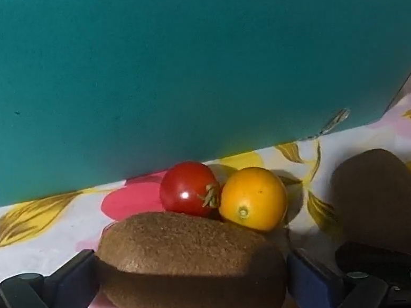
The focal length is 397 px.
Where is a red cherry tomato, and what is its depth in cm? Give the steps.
Location: (187, 189)
Opposite edges: (160, 184), (220, 192)
Size in the image = sqrt((220 - 160)^2 + (192 - 184)^2) = 61 px
Real size ≈ 2.6 cm
Depth = focal length * real size / size in the image = 397 * 2.6 / 61 = 16.9 cm
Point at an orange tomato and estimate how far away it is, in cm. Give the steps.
Location: (253, 199)
Opposite edges: (222, 187), (287, 209)
Size in the image = sqrt((287 - 222)^2 + (209 - 187)^2) = 69 px
Real size ≈ 3.0 cm
Depth = focal length * real size / size in the image = 397 * 3.0 / 69 = 17.3 cm
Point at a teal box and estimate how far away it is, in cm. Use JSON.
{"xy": [139, 87], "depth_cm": 13.9}
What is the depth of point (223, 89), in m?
0.157
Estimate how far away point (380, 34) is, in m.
0.160
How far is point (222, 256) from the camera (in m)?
0.134
